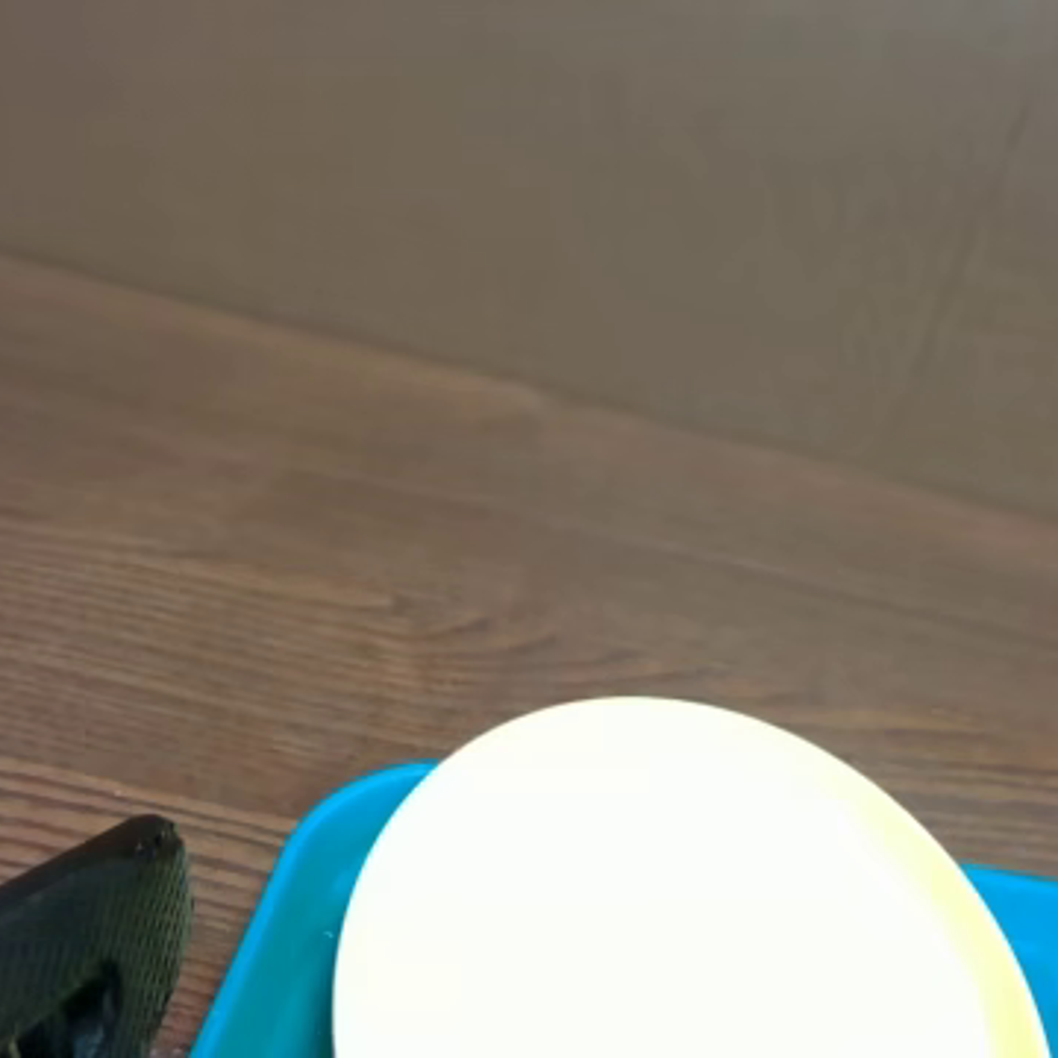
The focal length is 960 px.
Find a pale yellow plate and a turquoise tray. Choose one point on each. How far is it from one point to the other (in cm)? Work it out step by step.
Pale yellow plate: at (653, 886), depth: about 28.9 cm
Turquoise tray: at (280, 965), depth: about 24.5 cm
Gap in the image plane: about 9.6 cm
Depth gap = 28.9 - 24.5 = 4.4 cm
Distance = sqrt(gap in the image plane^2 + depth gap^2) = sqrt(9.6^2 + 4.4^2) = 10.6 cm
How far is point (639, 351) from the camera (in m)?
0.610
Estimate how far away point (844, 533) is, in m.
0.548
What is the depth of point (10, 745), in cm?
28.6
